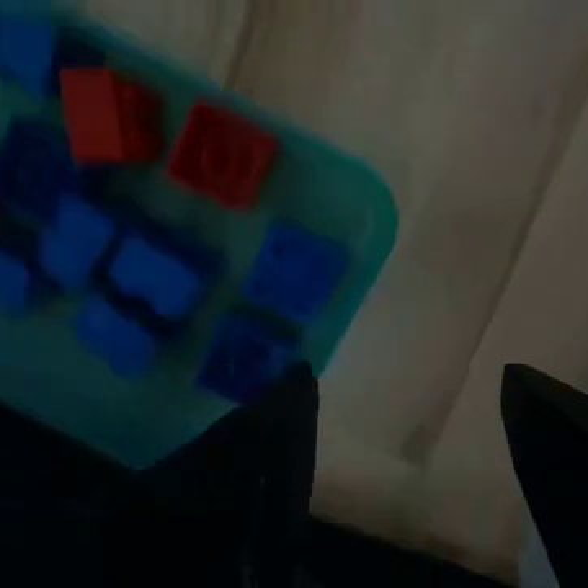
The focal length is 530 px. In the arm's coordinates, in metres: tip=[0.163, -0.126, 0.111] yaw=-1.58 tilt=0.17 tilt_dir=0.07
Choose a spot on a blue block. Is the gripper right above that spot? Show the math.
Blue block: at (301, 260)
Where the gripper would land: (396, 292)
Error right in the picture ≈ -0.037 m
Error up in the picture ≈ 0.017 m
Picture right, in the arm's axes = (cos(yaw), sin(yaw)) = (cos(-1.58), sin(-1.58)) = (-0.009, -1.000)
Picture up, in the arm's axes = (-sin(yaw), cos(yaw)) = (1.000, -0.009)
Move = error right * picture right + error up * picture up = -0.037 * (-0.009, -1.000) + 0.017 * (1.000, -0.009) = (0.017, 0.037) m
Target = tip + move = (0.163, -0.126) + (0.017, 0.037) = (0.180, -0.089) m
Distance to move = sqrt(0.017^2 + 0.037^2) = 0.041 m
Lined up (within 0.02 m)? 0.041 >= 0.02, so no
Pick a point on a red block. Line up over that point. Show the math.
Red block: at (224, 155)
Where the gripper would land: (396, 292)
Error right in the picture ≈ -0.067 m
Error up in the picture ≈ 0.056 m
Picture right, in the arm's axes = (cos(yaw), sin(yaw)) = (cos(-1.58), sin(-1.58)) = (-0.009, -1.000)
Picture up, in the arm's axes = (-sin(yaw), cos(yaw)) = (1.000, -0.009)
Move = error right * picture right + error up * picture up = -0.067 * (-0.009, -1.000) + 0.056 * (1.000, -0.009) = (0.057, 0.066) m
Target = tip + move = (0.163, -0.126) + (0.057, 0.066) = (0.220, -0.060) m
Distance to move = sqrt(0.057^2 + 0.066^2) = 0.087 m
Lined up before the move (within 0.02 m)? 0.087 >= 0.02, so no
